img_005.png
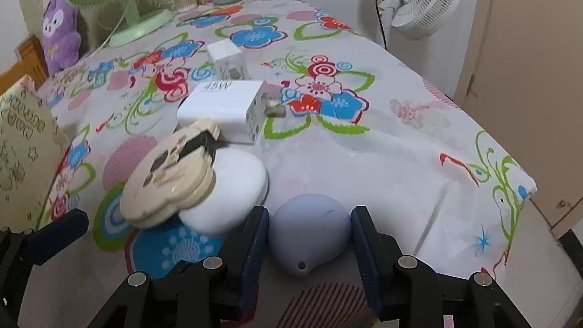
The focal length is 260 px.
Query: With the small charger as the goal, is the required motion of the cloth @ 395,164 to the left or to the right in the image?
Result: left
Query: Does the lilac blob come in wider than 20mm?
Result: Yes
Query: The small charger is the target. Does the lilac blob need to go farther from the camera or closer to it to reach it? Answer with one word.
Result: farther
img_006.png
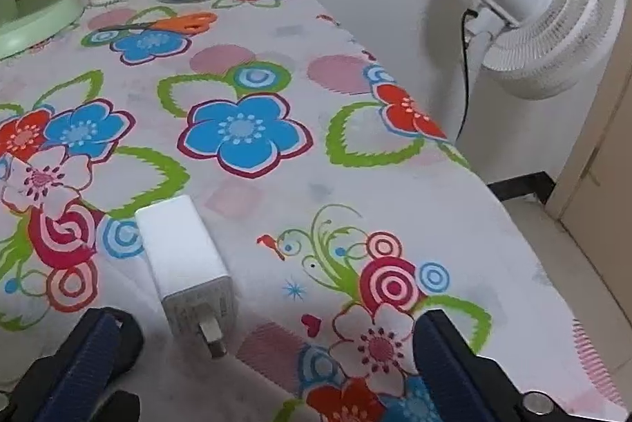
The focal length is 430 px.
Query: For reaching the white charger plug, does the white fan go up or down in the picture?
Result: down
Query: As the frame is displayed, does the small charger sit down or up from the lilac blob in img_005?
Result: up
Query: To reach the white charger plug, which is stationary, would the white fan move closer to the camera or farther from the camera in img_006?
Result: closer
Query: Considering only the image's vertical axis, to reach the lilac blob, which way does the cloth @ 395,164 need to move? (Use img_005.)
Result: down
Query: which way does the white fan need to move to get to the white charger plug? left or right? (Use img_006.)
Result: left
